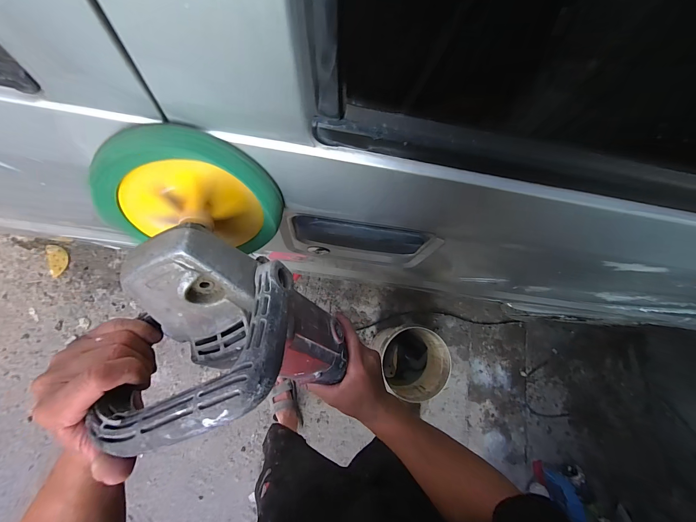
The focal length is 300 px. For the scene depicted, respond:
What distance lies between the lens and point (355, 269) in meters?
1.31

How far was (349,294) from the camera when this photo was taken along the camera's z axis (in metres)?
1.32

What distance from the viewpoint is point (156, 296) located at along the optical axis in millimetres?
219

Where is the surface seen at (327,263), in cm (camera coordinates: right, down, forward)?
(-8.7, 0.9, 129.7)

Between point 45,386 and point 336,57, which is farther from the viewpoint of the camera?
point 45,386

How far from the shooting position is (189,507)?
3.611ft

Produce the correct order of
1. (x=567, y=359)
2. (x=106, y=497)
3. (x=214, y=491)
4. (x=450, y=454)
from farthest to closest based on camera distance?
(x=567, y=359)
(x=214, y=491)
(x=450, y=454)
(x=106, y=497)

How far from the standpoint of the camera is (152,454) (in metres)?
1.11

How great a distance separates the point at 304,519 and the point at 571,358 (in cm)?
145.0

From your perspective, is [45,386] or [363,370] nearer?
[45,386]

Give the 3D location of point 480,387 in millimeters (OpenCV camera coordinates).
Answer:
(587, 561, 1328)

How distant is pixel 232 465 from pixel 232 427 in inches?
5.45

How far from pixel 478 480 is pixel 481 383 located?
3.629ft

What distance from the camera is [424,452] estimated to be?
37.8cm

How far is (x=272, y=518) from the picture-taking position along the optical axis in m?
0.58

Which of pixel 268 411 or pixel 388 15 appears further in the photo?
pixel 268 411

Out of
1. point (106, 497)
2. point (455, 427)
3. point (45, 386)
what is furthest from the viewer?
point (455, 427)

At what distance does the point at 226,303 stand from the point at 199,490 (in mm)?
1298

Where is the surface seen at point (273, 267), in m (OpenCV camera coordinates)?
(-0.058, 0.005, 0.234)

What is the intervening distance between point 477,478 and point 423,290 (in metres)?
0.99

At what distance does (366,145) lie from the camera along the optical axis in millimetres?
232

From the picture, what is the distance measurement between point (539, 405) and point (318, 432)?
1.00 metres

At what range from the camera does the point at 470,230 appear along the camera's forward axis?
1148 mm
